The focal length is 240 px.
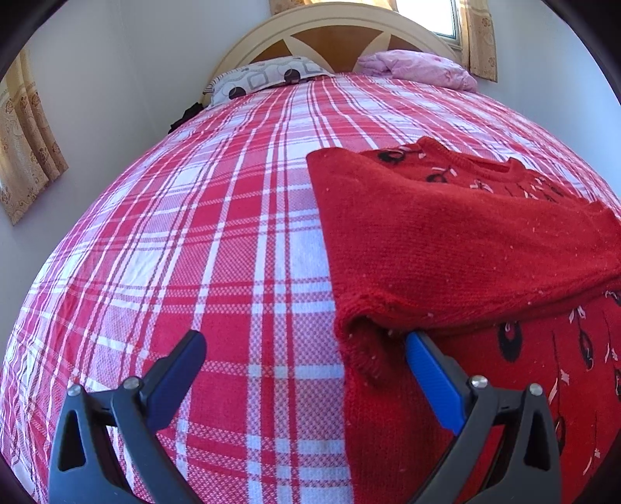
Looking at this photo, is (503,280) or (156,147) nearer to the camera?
(503,280)

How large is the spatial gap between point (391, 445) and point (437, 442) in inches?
0.87

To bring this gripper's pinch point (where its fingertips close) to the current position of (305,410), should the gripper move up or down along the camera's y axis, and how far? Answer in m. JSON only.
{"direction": "down", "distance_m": 0.034}

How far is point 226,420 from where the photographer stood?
0.095 m

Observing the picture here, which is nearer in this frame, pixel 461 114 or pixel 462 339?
pixel 462 339

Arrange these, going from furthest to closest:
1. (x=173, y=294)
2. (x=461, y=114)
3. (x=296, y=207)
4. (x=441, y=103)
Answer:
(x=441, y=103), (x=461, y=114), (x=296, y=207), (x=173, y=294)

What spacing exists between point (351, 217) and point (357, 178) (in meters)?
0.038

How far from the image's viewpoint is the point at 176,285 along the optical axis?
0.164 m

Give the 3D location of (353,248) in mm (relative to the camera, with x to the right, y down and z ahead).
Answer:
(26, -8, 122)

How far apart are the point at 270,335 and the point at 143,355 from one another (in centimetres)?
9.3

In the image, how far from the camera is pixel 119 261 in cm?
19.6

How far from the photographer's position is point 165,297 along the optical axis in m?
0.157

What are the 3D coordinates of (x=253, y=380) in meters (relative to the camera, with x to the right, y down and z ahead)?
(-0.025, 0.060, 0.109)

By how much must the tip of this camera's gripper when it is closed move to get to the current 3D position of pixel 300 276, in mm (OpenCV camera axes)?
(-2, -27, 19)

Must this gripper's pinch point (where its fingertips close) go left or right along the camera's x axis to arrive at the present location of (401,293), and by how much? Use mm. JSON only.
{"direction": "right", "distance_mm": 44}

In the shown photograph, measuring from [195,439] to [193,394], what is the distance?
0.087ft

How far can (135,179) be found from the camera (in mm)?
349

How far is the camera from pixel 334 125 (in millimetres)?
325

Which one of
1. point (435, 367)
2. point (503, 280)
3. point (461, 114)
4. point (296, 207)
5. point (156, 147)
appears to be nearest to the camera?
point (435, 367)

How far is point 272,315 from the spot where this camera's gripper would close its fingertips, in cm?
1.9

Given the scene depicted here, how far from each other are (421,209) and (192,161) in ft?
1.171

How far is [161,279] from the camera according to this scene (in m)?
0.171

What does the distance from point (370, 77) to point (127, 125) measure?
1555 mm

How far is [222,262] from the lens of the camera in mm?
169

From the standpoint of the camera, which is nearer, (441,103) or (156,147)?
(441,103)

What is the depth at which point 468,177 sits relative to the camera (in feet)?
0.618

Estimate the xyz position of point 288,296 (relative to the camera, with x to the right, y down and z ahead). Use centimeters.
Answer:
(-0.9, 1.9, 14.0)
